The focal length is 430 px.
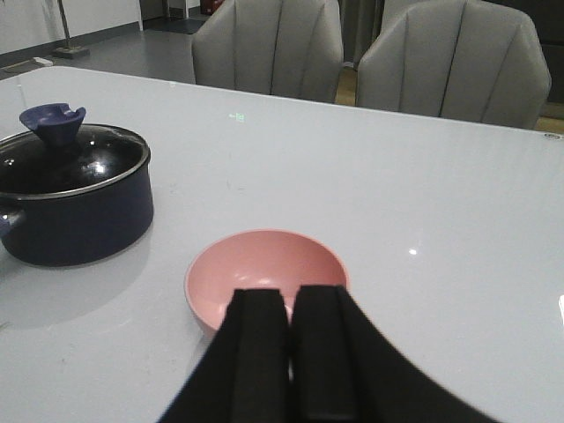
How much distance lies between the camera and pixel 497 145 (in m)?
0.745

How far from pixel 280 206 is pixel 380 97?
781 millimetres

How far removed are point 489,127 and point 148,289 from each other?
2.254 ft

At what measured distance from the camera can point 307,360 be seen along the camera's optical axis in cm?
8.3

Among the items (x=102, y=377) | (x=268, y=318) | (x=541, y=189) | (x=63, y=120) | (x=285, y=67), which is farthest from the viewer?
(x=285, y=67)

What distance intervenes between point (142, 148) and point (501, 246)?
425 mm

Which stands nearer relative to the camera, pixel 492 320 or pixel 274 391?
pixel 274 391

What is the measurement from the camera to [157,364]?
353 mm

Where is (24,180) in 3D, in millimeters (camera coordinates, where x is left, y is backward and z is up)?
(244, -418, 20)

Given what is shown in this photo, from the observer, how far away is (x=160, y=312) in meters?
0.400

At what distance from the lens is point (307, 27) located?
131.9cm

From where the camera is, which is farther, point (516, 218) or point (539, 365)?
point (516, 218)

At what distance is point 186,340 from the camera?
37.4cm

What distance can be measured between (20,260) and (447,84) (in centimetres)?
114.9

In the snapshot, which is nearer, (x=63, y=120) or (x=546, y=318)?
(x=546, y=318)

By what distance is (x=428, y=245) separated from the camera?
50.0 cm

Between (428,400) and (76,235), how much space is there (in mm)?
419

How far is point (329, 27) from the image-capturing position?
1.270 metres

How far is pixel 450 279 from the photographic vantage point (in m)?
0.451

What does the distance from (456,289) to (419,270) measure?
1.60 inches

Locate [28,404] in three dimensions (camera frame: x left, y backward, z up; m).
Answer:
(0.184, -0.320, -0.148)

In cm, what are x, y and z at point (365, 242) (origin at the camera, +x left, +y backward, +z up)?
(-9.9, -50.0, -4.8)

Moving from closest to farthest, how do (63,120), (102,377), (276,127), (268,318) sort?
(268,318) < (102,377) < (63,120) < (276,127)
